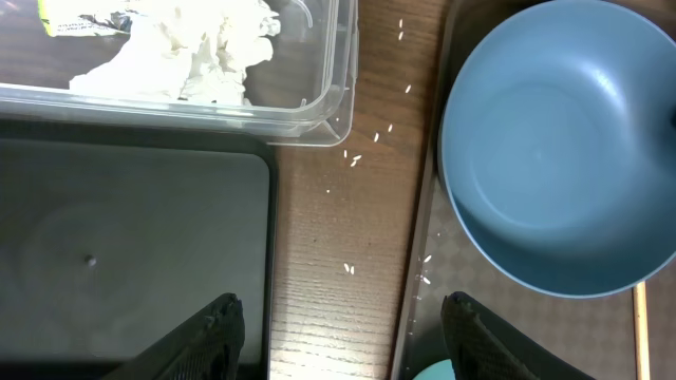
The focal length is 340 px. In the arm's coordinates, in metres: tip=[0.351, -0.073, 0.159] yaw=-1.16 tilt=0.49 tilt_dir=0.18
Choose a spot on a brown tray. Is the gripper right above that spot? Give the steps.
Brown tray: pixel (581, 327)
Where the gripper would land: (312, 238)
Offset right in the image ~ 0.222 m
Offset up in the image ~ -0.075 m
Image right, in the arm's axes = (cos(yaw), sin(yaw)) = (cos(-1.16), sin(-1.16)) = (0.399, -0.917)
Image up, in the arm's axes = (-sin(yaw), cos(yaw)) = (0.917, 0.399)
Move = offset right * image right + offset up * image up = 0.222 * (0.399, -0.917) + (-0.075) * (0.917, 0.399) = (0.020, -0.233) m
Target = tip + move = (0.351, -0.073) + (0.020, -0.233) = (0.371, -0.306) m
Length of the move = sqrt(0.020**2 + (-0.233)**2) = 0.234 m
Lined up (within 0.02 m)? 0.234 >= 0.02, so no
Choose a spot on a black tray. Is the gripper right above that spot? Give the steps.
Black tray: pixel (144, 204)
Where the gripper would land: (312, 238)
Offset right in the image ~ -0.120 m
Offset up in the image ~ 0.026 m
Image right, in the arm's axes = (cos(yaw), sin(yaw)) = (cos(-1.16), sin(-1.16)) = (0.399, -0.917)
Image up, in the arm's axes = (-sin(yaw), cos(yaw)) = (0.917, 0.399)
Move = offset right * image right + offset up * image up = -0.120 * (0.399, -0.917) + 0.026 * (0.917, 0.399) = (-0.024, 0.120) m
Target = tip + move = (0.351, -0.073) + (-0.024, 0.120) = (0.327, 0.047) m
Length of the move = sqrt((-0.024)**2 + 0.120**2) = 0.122 m
Lined up (within 0.02 m)? 0.122 >= 0.02, so no
